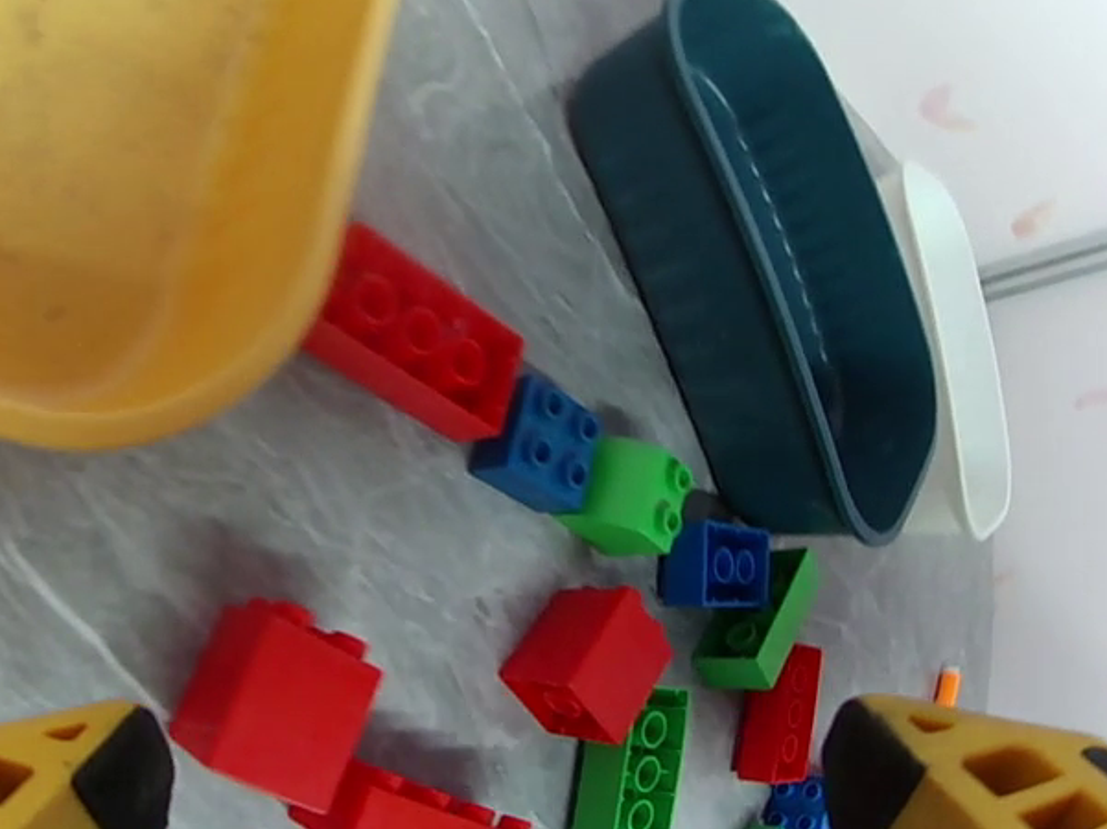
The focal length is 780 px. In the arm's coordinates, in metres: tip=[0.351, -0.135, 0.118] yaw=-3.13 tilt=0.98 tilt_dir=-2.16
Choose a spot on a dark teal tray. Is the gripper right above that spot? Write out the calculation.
Dark teal tray: pixel (730, 80)
Spot straight below the gripper: (263, 679)
Error right in the image ~ 0.231 m
Error up in the image ~ 0.270 m
Image right, in the arm's axes = (cos(yaw), sin(yaw)) = (cos(-3.13), sin(-3.13)) = (-1.000, -0.012)
Image up, in the arm's axes = (-sin(yaw), cos(yaw)) = (0.012, -1.000)
Move = error right * image right + error up * image up = 0.231 * (-1.000, -0.012) + 0.270 * (0.012, -1.000) = (-0.228, -0.273) m
Goal = tip + move = (0.351, -0.135) + (-0.228, -0.273) = (0.123, -0.408) m
Length of the move = sqrt((-0.228)**2 + (-0.273)**2) = 0.356 m
Lined up (within 0.02 m)? 0.356 >= 0.02, so no
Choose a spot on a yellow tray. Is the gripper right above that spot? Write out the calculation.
Yellow tray: pixel (91, 21)
Spot straight below the gripper: (263, 679)
Error right in the image ~ -0.061 m
Error up in the image ~ 0.163 m
Image right, in the arm's axes = (cos(yaw), sin(yaw)) = (cos(-3.13), sin(-3.13)) = (-1.000, -0.012)
Image up, in the arm's axes = (-sin(yaw), cos(yaw)) = (0.012, -1.000)
Move = error right * image right + error up * image up = -0.061 * (-1.000, -0.012) + 0.163 * (0.012, -1.000) = (0.063, -0.162) m
Goal = tip + move = (0.351, -0.135) + (0.063, -0.162) = (0.414, -0.297) m
Length of the move = sqrt(0.063**2 + (-0.162)**2) = 0.174 m
Lined up (within 0.02 m)? 0.174 >= 0.02, so no
